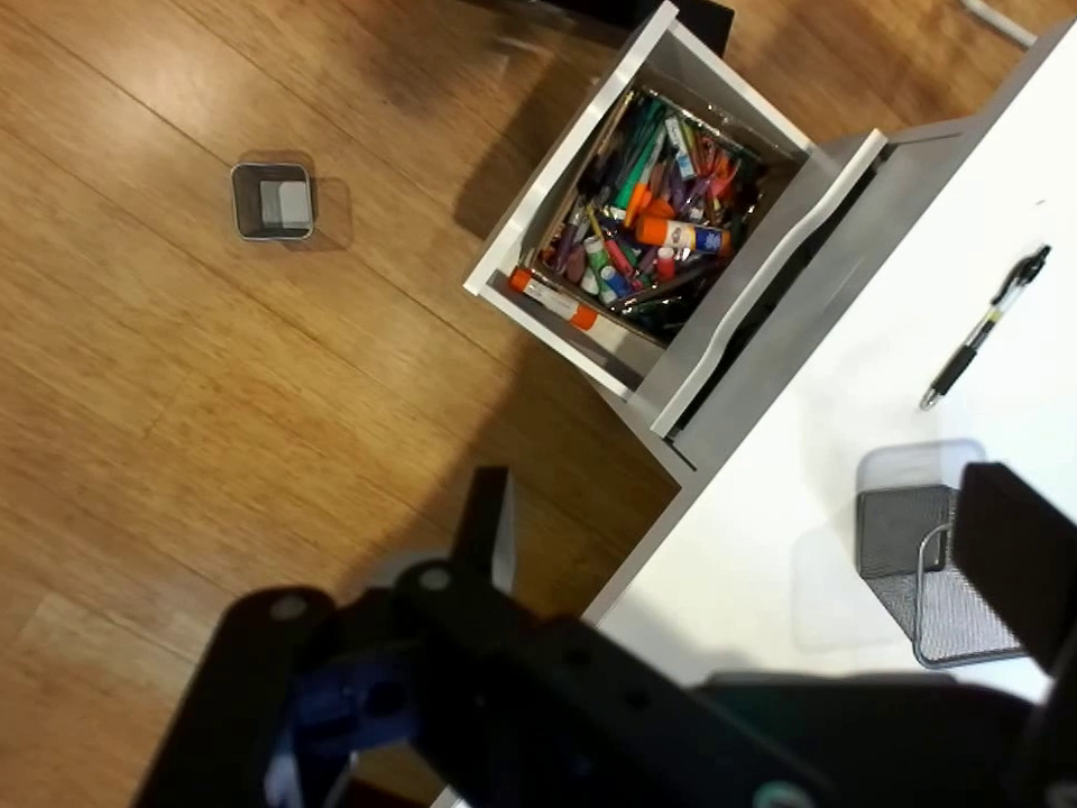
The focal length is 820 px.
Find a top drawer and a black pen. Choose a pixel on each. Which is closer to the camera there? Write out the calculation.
Top drawer: at (669, 54), depth ~ 80.9 cm
Black pen: at (1028, 267), depth ~ 58.1 cm
Comparison: 58.1 < 80.9
Answer: black pen
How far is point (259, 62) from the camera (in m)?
1.125
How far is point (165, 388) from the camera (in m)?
1.209
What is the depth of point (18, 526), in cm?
122.1
